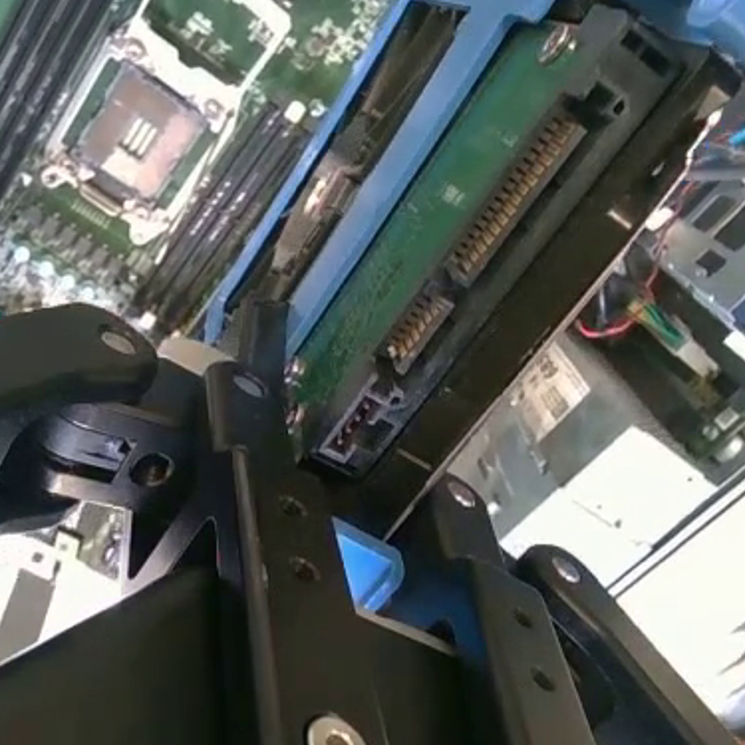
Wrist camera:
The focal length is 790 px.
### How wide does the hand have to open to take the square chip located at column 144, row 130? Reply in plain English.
Probably around 0.049 metres.

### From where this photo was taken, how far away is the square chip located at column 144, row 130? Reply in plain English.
Roughly 0.423 metres.

